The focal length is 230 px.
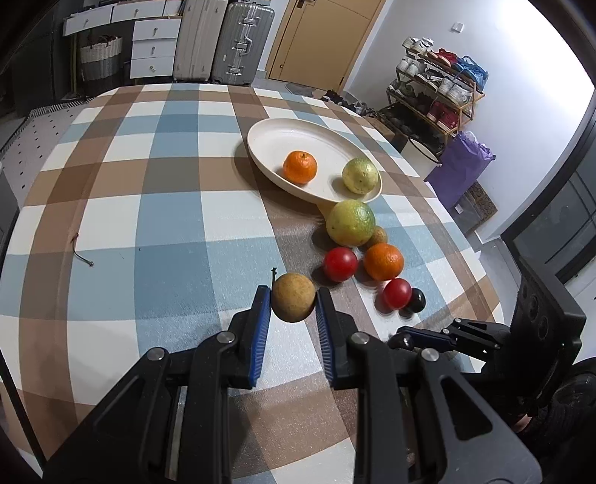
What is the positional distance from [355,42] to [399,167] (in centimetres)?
279.0

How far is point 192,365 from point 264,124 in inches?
15.53

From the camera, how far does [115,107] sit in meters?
0.311

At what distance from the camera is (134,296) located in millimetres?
163

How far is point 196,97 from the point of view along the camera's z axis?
0.424 meters

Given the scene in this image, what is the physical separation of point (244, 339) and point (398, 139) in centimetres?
215.1

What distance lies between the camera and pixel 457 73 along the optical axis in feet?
3.658

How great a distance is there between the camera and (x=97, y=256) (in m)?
0.163

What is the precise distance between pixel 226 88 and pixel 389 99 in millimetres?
2091

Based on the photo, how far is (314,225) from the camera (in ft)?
0.980

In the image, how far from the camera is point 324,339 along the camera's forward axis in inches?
3.55

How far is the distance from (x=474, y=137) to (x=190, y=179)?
1897mm

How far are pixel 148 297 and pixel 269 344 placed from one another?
0.114 meters

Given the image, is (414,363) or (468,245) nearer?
(414,363)

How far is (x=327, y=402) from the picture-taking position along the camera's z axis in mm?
169

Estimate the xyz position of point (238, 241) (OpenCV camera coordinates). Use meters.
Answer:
(-0.063, 0.000, 0.243)

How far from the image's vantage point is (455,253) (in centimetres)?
39.4

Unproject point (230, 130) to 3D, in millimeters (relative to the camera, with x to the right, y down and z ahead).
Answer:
(-121, -202, 375)

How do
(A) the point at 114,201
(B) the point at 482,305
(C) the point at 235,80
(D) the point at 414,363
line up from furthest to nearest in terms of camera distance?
(C) the point at 235,80
(B) the point at 482,305
(A) the point at 114,201
(D) the point at 414,363

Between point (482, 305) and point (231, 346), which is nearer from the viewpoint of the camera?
point (231, 346)

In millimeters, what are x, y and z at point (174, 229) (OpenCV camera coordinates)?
(-129, -12, 219)

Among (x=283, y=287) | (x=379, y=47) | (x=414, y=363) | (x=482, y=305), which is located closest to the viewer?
(x=414, y=363)
